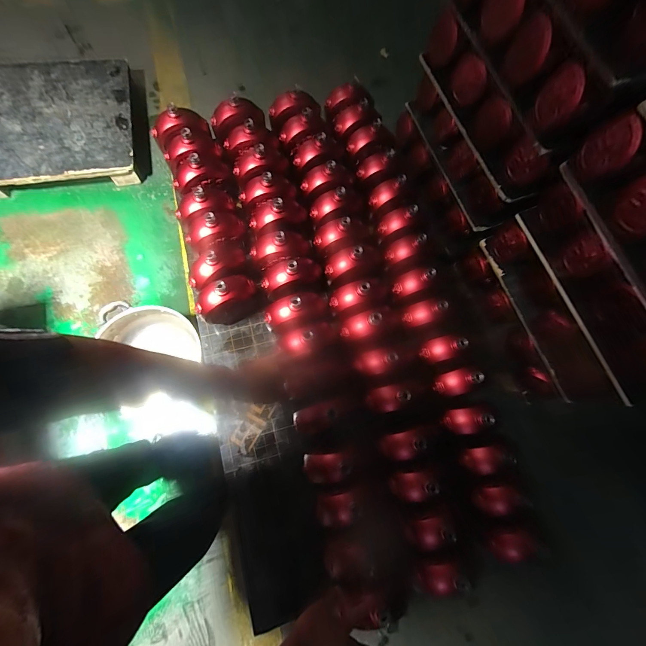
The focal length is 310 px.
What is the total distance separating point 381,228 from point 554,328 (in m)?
0.642

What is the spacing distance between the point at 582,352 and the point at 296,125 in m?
1.008

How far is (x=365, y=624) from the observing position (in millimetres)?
539

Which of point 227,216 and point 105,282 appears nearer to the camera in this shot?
point 227,216

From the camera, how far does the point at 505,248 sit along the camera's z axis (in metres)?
1.007

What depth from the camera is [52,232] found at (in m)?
1.242

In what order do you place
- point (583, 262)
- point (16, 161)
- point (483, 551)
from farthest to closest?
1. point (16, 161)
2. point (583, 262)
3. point (483, 551)

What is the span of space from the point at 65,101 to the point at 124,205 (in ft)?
1.457

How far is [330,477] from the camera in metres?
0.590

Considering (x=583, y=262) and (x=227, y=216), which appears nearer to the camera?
(x=227, y=216)

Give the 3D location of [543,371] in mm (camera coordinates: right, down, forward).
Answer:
(730, 161, 1025)

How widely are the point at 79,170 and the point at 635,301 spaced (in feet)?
5.945

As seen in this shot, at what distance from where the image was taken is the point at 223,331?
76.6 cm

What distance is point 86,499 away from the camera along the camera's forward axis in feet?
1.711

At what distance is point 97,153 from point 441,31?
128.8 centimetres

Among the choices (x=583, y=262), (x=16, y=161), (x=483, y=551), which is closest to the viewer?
(x=483, y=551)

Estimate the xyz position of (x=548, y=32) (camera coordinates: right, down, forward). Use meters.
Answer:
(0.515, -0.664, 0.708)

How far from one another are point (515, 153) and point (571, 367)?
0.649 metres

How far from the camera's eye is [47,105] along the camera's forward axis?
4.044 ft

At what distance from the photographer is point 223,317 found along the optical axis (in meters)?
0.711

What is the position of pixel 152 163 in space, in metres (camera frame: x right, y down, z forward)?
(-0.731, -0.687, 1.329)

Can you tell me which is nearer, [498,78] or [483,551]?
[483,551]

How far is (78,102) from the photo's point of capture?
125.5 centimetres
